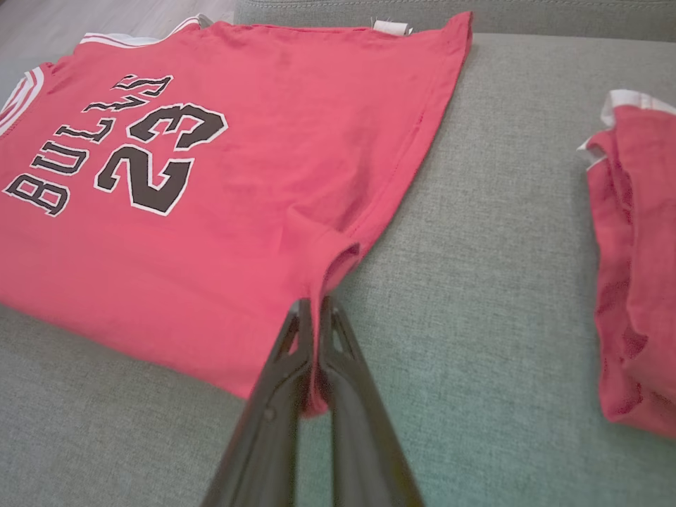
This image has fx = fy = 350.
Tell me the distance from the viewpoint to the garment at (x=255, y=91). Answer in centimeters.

26.4 centimeters.

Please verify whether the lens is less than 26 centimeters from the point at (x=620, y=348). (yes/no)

Yes.

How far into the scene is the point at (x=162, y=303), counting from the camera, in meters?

0.167 meters.

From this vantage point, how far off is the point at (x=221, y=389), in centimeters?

15.7 centimeters.

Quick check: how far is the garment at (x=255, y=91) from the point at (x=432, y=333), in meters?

0.217 meters.

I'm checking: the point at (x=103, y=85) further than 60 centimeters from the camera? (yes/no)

No.

